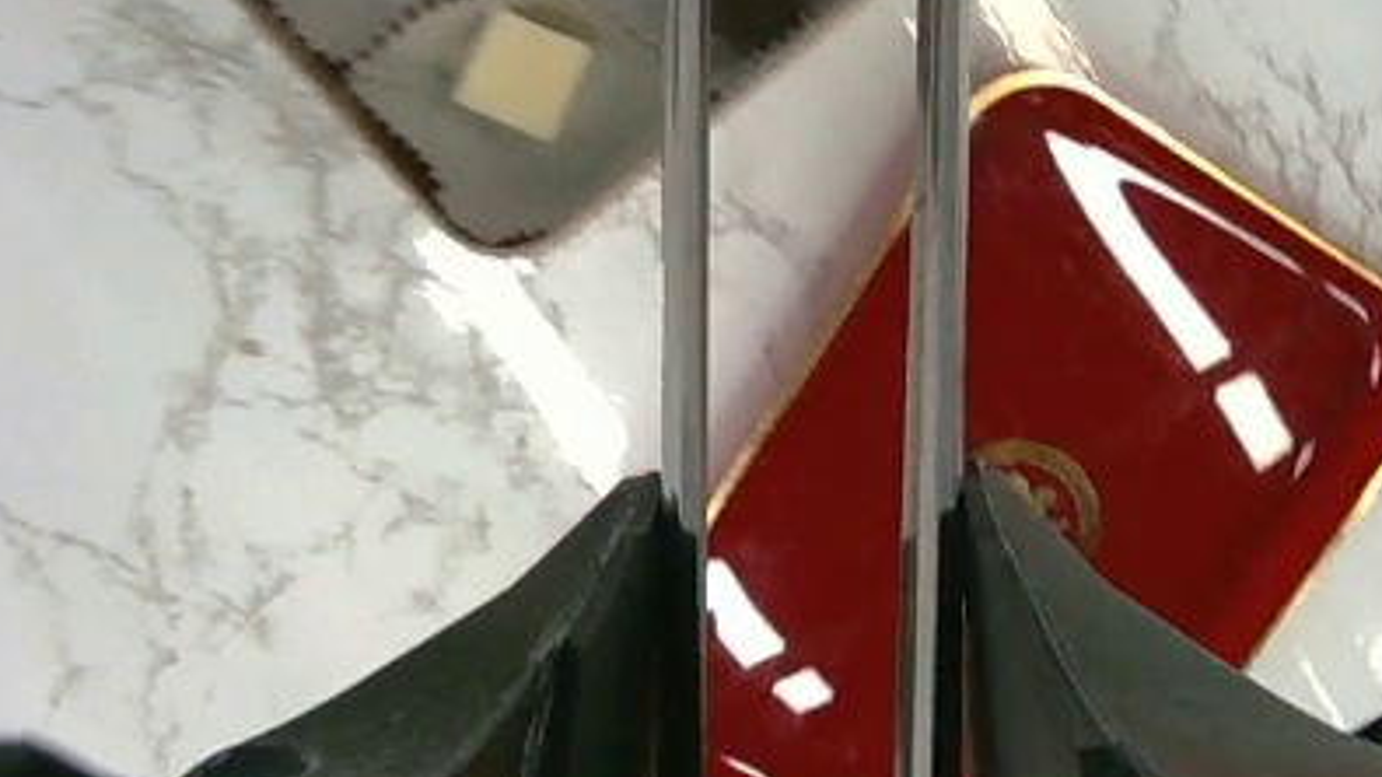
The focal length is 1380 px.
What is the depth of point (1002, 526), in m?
0.125
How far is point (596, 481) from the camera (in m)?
0.402
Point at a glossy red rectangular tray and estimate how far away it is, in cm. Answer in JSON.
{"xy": [1198, 379], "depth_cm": 40.8}
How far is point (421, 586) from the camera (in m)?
0.404
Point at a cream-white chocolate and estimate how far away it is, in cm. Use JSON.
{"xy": [519, 78], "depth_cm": 35.3}
